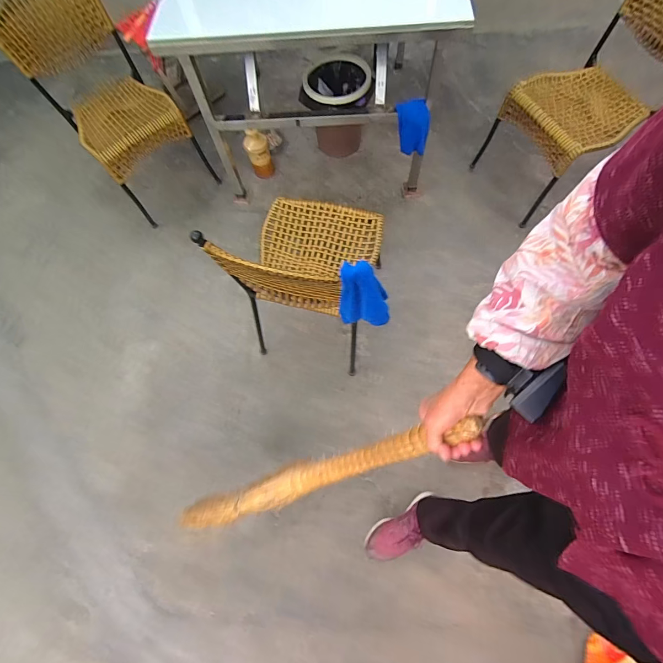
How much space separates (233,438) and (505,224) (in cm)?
126.5

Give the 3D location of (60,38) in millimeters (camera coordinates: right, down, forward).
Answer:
(-904, -976, 1148)

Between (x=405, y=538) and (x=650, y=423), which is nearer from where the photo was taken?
(x=650, y=423)

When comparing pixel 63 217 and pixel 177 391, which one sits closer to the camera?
pixel 177 391

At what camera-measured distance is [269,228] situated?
99.7 centimetres

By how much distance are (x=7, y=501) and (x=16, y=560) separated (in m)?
0.172

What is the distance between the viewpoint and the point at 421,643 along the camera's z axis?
2.968 ft

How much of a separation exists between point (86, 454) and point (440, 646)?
45.95 inches

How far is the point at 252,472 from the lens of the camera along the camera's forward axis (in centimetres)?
104.0

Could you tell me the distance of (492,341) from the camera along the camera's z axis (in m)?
0.341

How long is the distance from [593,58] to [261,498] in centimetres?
164.8

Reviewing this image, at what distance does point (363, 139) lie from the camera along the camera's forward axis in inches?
58.90

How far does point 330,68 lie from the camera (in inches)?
54.23

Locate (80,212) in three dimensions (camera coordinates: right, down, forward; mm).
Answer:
(-1109, -525, 1520)

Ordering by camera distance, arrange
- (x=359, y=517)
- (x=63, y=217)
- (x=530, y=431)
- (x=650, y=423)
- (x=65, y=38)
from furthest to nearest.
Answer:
(x=63, y=217)
(x=65, y=38)
(x=359, y=517)
(x=530, y=431)
(x=650, y=423)

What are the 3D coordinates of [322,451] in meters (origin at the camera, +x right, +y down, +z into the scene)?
(-0.026, 0.366, 1.052)

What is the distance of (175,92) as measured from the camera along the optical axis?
66.37 inches

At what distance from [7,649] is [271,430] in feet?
2.899

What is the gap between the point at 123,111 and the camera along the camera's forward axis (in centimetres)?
124.3

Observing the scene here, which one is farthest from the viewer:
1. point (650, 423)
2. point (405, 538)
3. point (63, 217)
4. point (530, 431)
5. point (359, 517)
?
point (63, 217)

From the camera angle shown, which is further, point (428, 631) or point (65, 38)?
point (65, 38)

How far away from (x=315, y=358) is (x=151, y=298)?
0.664 metres

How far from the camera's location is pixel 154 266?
4.630 feet
